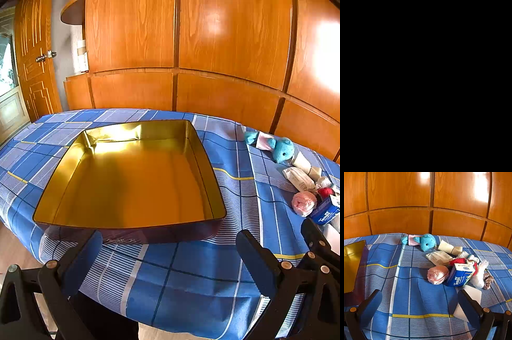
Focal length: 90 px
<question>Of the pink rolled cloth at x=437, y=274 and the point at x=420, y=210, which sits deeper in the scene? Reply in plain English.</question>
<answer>In terms of distance to the camera, between the pink rolled cloth at x=437, y=274 and the point at x=420, y=210 the larger belongs to the point at x=420, y=210.</answer>
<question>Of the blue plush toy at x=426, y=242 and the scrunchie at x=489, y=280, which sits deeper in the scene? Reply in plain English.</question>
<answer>In terms of distance to the camera, between the blue plush toy at x=426, y=242 and the scrunchie at x=489, y=280 the larger belongs to the blue plush toy.</answer>
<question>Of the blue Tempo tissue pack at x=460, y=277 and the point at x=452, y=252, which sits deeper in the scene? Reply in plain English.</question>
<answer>In terms of distance to the camera, between the blue Tempo tissue pack at x=460, y=277 and the point at x=452, y=252 the larger belongs to the point at x=452, y=252.</answer>
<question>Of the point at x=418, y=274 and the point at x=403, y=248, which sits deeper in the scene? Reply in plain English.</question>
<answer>In terms of distance to the camera, between the point at x=418, y=274 and the point at x=403, y=248 the larger belongs to the point at x=403, y=248.</answer>
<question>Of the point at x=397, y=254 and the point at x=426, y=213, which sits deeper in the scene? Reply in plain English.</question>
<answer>In terms of distance to the camera, between the point at x=397, y=254 and the point at x=426, y=213 the larger belongs to the point at x=426, y=213.</answer>
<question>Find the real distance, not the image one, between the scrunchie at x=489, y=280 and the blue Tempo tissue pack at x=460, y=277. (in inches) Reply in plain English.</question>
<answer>The 3D distance between the scrunchie at x=489, y=280 and the blue Tempo tissue pack at x=460, y=277 comes to 4.8 inches.</answer>
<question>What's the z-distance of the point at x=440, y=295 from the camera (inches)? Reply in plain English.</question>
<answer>The point at x=440, y=295 lies at roughly 8.5 inches from the camera.</answer>
